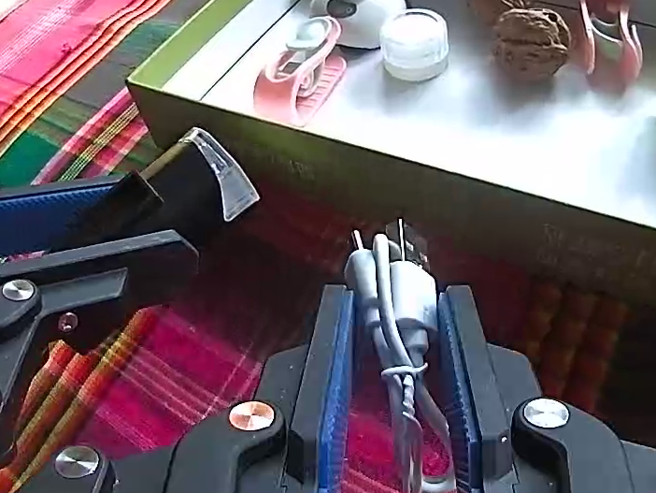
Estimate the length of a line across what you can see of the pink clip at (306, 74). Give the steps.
True size ≈ 2.6 cm
Edges: (278, 52), (329, 92)
Size in pixels = √((329 - 278)² + (92 - 52)²) = 65 px
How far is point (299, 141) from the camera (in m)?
0.17
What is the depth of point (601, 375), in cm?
14.2
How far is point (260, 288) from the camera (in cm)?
17.4
